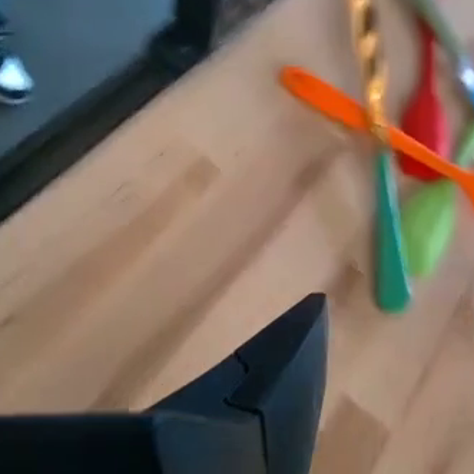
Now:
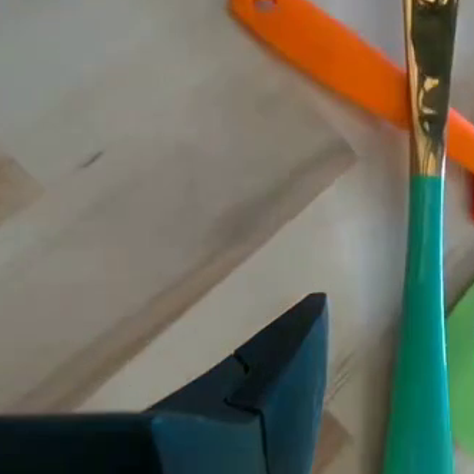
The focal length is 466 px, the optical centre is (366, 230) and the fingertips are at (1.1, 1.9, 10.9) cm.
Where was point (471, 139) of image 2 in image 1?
[397, 134]
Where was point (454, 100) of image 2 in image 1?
[387, 117]
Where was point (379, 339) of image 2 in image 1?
[367, 226]
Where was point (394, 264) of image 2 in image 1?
[369, 195]
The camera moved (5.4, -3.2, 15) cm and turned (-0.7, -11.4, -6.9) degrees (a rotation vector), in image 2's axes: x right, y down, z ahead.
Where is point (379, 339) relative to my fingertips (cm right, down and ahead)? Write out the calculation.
Match in image 1: (367, 226)
Lens distortion: small
Without the rotation = (367, 226) rotated by (0.7, 11.4, 6.9) degrees = (462, 226)
Parallax in y = 226 - 339 = -113 px
Pixels from centre = 226 - 230 = -4 px
Depth = (focal length * move down - pixels from centre * move ahead) / parallax = (466 * (-3.2) - (-4) * 15) / (-113) = (-1491.2 - (-60)) / (-113) = -1431.2 / (-113) = 12.7 cm
Right of the camera = (x - centre x) * depth / focal length = (379 - 366) * 12.7 / 466 = 0.4 cm
Down from the camera = (y - centre y) * depth / focal length = (339 - 230) * 12.7 / 466 = 3.0 cm
From the fingertips = (right, down, depth) - fingertips = (0.4, 3.0, 12.7) - (1.1, 1.9, 10.9) = (-0.7, 1.1, 1.8) cm
Between the fingers? maybe
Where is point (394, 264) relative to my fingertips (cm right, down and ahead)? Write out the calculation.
Match in image 1: (369, 195)
Lens distortion: small
Without the rotation = (369, 195) rotated by (0.7, 11.4, 6.9) degrees = (468, 195)
Parallax in x = 468 - 394 = 74 px
Pixels from centre = 468 - 366 = 102 px
Depth = (focal length * move right - pixels from centre * move ahead) / parallax = (466 * 5.4 - 102 * 15) / 74 = (2516.4 - 1530) / 74 = 986.4 / 74 = 13.3 cm
Right of the camera = (x - centre x) * depth / focal length = (394 - 366) * 13.3 / 466 = 0.8 cm
Down from the camera = (y - centre y) * depth / focal length = (264 - 230) * 13.3 / 466 = 1.0 cm
From the fingertips = (right, down, depth) - fingertips = (0.8, 1.0, 13.3) - (1.1, 1.9, 10.9) = (-0.3, -0.9, 2.4) cm
Between the fingers? no
